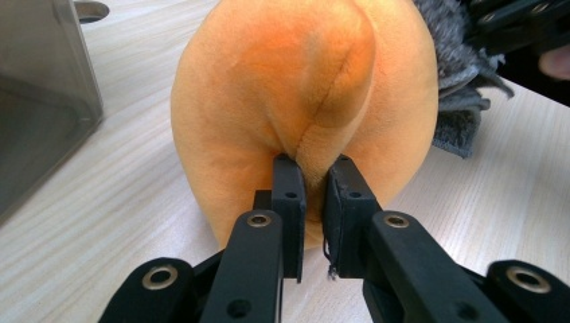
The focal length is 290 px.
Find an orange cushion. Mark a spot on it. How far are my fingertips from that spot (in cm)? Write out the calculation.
Where the fingertips would meet: at (309, 180), depth ≈ 11.4 cm
Orange cushion: at (303, 101), depth ≈ 8.7 cm
Forward = object depth − fingertip depth = 8.7 − 11.4 = -2.7 cm
Right of the fingertips ≈ -0.4 cm
Down from the fingertips ≈ -2.5 cm
Total distance = √(forward² + right² + down²) = √((-2.7)² + (-0.4)² + (-2.5)²) = 3.7 cm
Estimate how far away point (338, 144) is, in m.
0.093
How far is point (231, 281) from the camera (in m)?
0.053
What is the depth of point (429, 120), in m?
0.111
